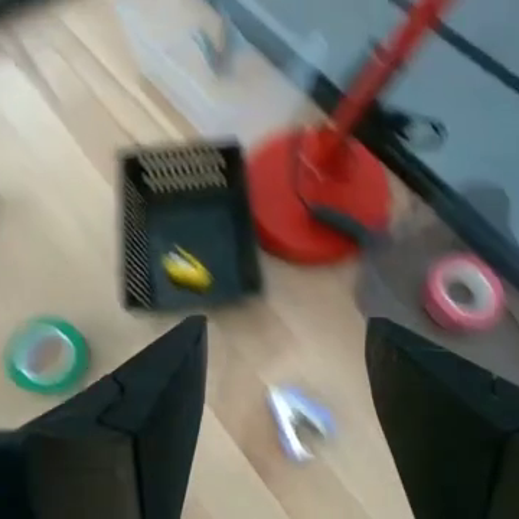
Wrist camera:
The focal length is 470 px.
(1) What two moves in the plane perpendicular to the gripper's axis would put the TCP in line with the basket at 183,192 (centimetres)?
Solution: Left: 7.6 centimetres, down: 4.9 centimetres.
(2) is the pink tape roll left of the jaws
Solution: No.
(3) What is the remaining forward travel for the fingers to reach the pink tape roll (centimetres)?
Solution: 25.7 centimetres.
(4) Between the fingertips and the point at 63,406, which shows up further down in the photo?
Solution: The point at 63,406.
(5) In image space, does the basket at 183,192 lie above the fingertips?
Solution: Yes.
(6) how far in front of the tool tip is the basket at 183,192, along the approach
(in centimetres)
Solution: 36.8 centimetres.
